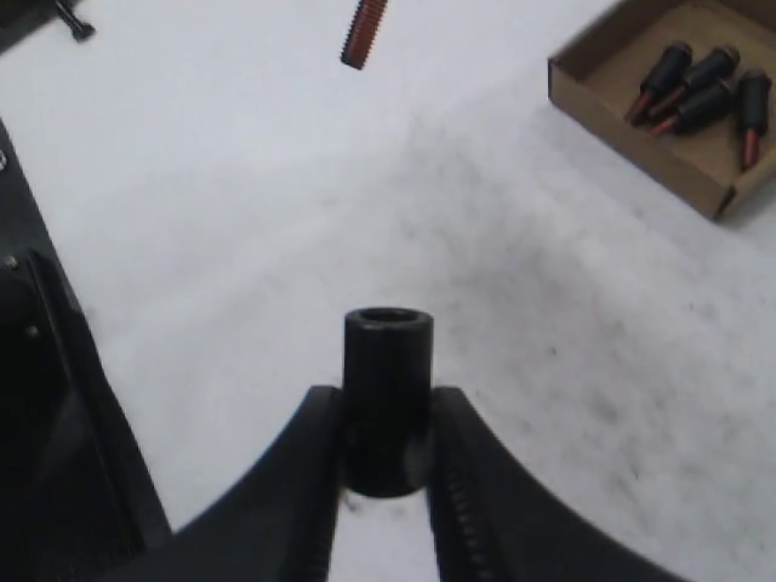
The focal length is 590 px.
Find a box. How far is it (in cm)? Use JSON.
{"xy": [581, 74], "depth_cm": 43.8}
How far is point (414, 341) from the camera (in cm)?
11.2
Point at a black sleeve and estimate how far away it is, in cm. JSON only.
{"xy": [388, 384], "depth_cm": 11.0}
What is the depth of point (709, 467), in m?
0.319
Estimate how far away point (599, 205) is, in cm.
40.1
